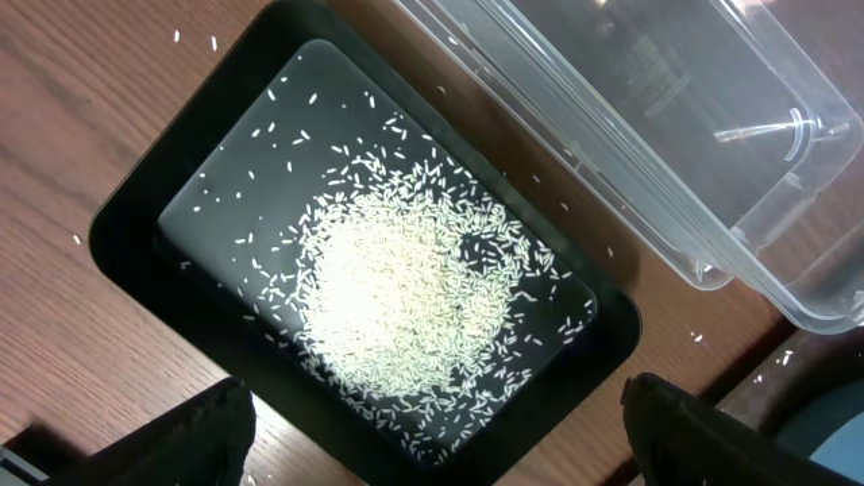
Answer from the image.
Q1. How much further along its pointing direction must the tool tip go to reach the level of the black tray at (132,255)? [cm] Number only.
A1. 15.4

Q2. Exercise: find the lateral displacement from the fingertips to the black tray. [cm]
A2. 17.6 to the left

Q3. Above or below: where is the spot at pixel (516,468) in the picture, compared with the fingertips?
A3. below

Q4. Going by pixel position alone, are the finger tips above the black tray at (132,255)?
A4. no

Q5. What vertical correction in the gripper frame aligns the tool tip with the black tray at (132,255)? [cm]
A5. 4.6 down

